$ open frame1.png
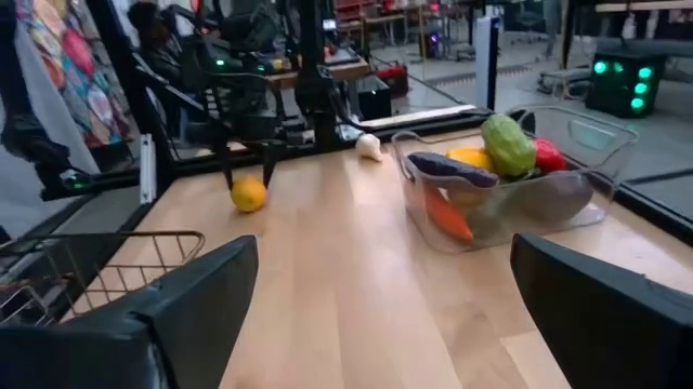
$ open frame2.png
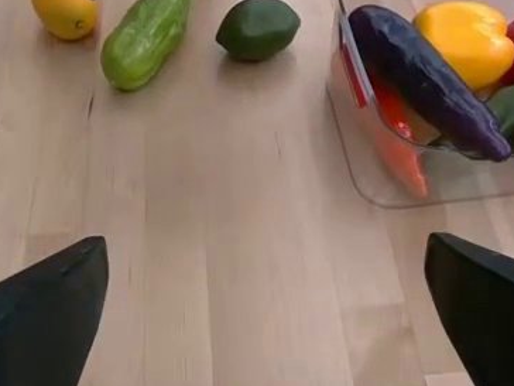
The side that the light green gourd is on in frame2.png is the left.
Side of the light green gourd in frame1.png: right.
